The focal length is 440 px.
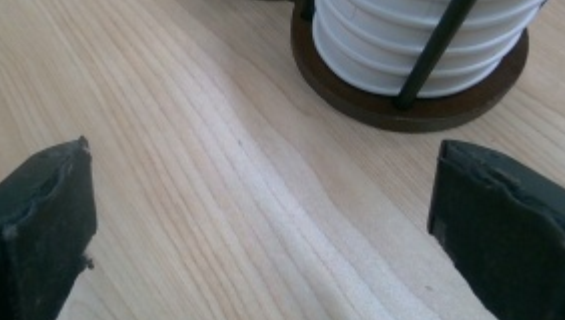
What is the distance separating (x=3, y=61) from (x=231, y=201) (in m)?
0.152

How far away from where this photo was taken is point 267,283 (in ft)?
0.562

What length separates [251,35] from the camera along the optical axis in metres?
0.225

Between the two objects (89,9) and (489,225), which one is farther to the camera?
(89,9)

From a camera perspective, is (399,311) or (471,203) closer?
(471,203)

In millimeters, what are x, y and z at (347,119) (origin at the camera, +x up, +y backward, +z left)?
(19, -203, -29)

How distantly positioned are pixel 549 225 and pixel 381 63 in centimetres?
11.6

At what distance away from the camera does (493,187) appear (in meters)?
0.081

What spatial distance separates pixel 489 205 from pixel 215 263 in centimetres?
11.7

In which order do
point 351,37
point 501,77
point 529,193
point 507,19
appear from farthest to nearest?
point 501,77
point 351,37
point 507,19
point 529,193

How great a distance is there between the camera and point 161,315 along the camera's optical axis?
0.165m

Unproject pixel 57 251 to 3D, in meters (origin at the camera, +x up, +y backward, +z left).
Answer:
(-0.016, -0.074, 0.040)

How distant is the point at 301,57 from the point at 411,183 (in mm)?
75

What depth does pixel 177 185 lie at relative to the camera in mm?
188

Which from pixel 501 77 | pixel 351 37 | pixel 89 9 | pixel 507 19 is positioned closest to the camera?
pixel 507 19

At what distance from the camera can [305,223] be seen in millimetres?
182

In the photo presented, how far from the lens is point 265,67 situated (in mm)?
216

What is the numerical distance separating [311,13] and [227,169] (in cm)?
8.5

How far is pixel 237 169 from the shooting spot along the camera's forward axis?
192mm

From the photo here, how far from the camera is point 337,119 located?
0.667 feet

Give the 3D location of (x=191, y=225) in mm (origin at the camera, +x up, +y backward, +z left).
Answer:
(-27, -181, 38)

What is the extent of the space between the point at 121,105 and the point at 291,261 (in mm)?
110
